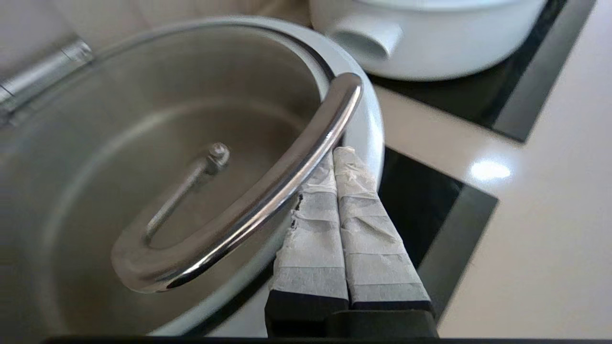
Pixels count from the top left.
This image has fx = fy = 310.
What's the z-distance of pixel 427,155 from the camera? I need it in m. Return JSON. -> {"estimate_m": 0.371}
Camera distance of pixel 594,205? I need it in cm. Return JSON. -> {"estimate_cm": 32.7}
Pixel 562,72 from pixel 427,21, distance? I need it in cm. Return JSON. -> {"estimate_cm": 23.1}
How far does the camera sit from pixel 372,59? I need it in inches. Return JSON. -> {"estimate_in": 15.7}
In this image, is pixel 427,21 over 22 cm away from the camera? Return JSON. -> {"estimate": true}
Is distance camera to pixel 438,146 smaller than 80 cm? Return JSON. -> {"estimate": true}
